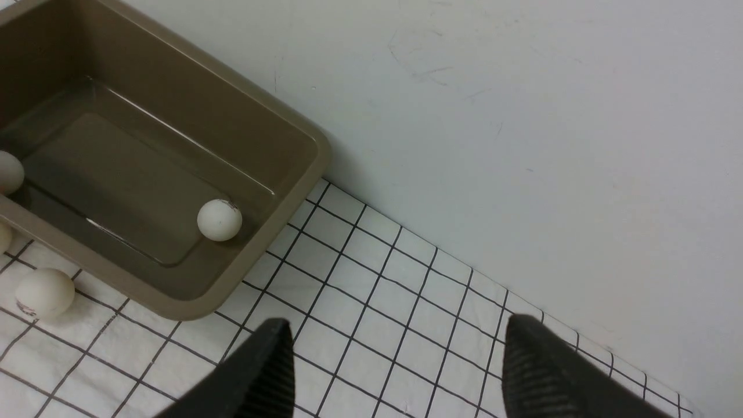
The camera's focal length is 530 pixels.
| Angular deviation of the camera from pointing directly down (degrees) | 38 |
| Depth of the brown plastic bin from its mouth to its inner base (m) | 0.088 |
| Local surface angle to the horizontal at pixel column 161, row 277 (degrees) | 0 |
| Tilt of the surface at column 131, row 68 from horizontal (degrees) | 81 |
